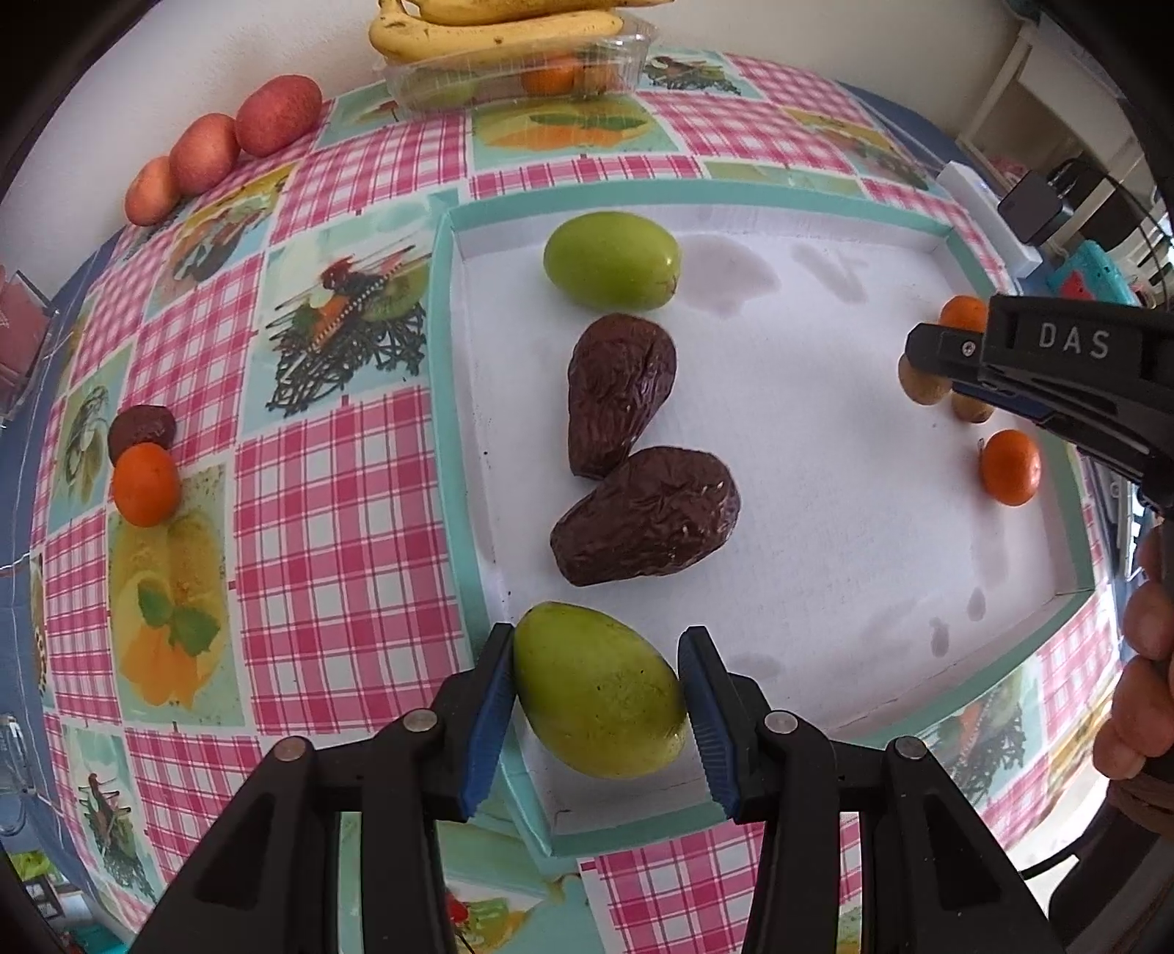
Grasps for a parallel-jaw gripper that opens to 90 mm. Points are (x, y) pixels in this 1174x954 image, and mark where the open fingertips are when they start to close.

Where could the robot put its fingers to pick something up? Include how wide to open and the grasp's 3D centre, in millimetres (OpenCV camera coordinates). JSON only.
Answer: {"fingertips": [[589, 453], [685, 607]], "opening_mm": 58, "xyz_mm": [13, 4, 141]}

